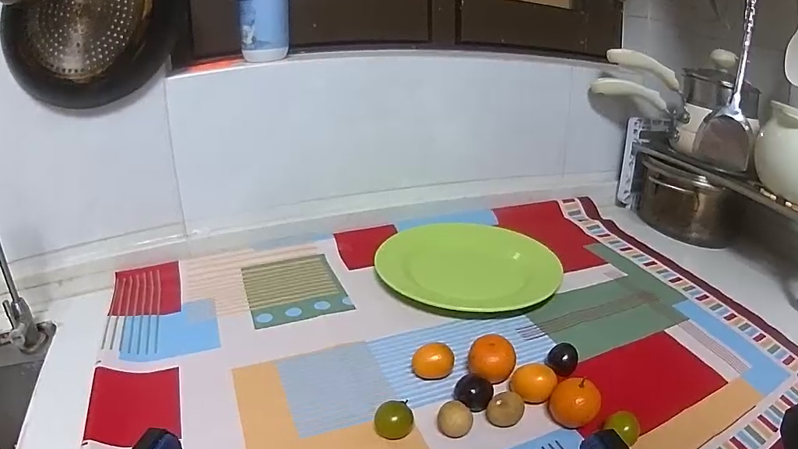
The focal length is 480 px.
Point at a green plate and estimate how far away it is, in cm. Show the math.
Pixel: (465, 268)
Edge pixels: (374, 260), (562, 275)
Size in the image = sqrt((562 - 374)^2 + (275 - 260)^2) = 189 px
Physical size ≈ 22.0 cm
Distance = focal length * physical size / size in the image = 480 * 22.0 / 189 = 55.9 cm
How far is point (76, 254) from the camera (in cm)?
53.3
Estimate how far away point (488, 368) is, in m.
0.382
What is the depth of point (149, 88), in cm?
47.7
